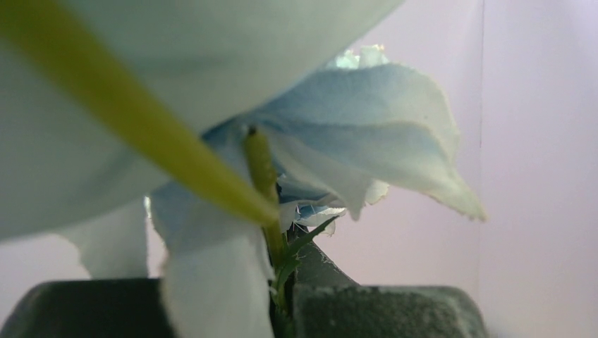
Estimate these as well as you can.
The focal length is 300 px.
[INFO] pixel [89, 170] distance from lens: 6.3 centimeters
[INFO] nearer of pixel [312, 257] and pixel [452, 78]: pixel [312, 257]
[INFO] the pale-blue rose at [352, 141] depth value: 8.1 centimeters
